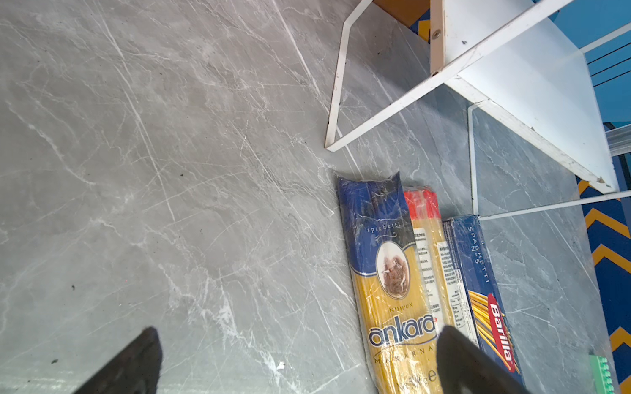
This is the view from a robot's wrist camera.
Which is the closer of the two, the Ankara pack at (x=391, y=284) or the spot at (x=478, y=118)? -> The Ankara pack at (x=391, y=284) is closer.
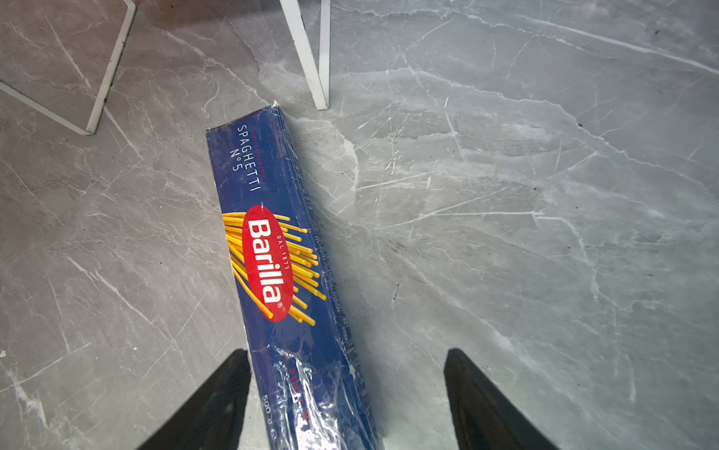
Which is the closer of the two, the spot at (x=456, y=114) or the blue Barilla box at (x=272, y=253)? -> The blue Barilla box at (x=272, y=253) is closer.
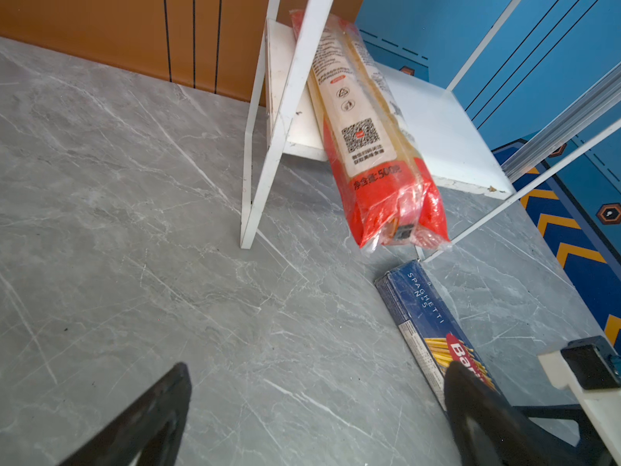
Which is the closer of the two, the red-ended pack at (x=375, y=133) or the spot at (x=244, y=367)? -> The red-ended pack at (x=375, y=133) is closer.
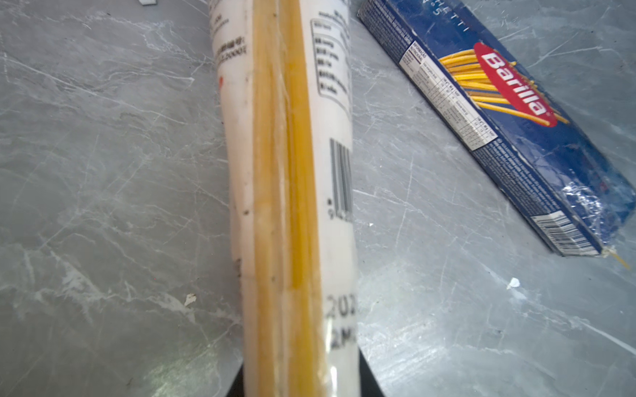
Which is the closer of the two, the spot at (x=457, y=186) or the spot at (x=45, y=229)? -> The spot at (x=45, y=229) is closer.
